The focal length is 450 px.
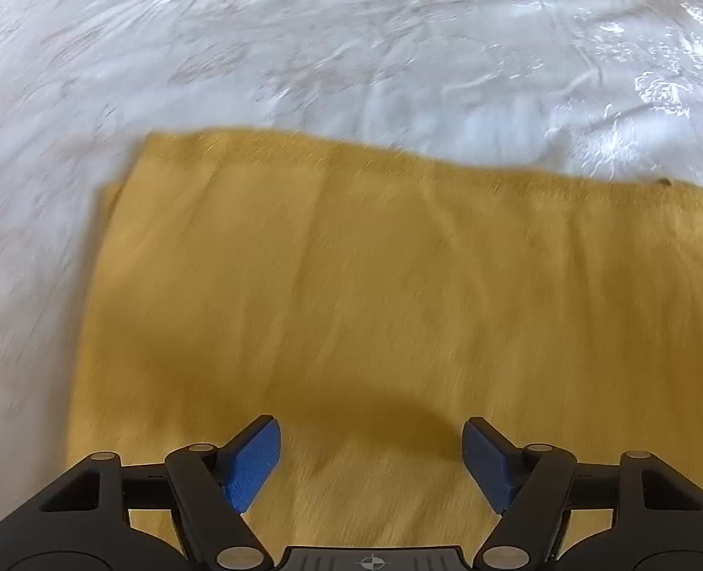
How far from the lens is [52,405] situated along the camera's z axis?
15.4 centimetres

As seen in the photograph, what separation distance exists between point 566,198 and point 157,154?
20.1 centimetres

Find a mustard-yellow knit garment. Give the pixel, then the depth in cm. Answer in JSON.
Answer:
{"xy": [436, 306], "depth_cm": 16.5}

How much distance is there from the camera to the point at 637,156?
0.202 meters

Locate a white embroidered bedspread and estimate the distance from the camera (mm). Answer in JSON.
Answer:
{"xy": [317, 28], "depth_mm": 258}

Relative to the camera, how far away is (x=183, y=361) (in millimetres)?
160

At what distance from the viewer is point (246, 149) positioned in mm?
208

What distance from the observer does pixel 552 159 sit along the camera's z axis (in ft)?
0.656

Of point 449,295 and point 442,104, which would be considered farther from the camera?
point 442,104

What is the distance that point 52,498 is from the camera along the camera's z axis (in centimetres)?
6.8

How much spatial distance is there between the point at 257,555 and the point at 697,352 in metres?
0.187

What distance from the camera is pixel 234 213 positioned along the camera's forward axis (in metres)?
0.190

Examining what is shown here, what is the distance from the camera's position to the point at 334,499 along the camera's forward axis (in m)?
0.136

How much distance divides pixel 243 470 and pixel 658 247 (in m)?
0.196

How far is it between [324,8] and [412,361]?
0.254 meters

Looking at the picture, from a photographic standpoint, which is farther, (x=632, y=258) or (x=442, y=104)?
(x=442, y=104)

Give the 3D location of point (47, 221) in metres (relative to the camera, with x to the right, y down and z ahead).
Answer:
(-0.161, -0.037, 0.197)

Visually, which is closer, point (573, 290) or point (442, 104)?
point (573, 290)

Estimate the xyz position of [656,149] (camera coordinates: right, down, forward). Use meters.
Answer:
(0.171, -0.082, 0.205)
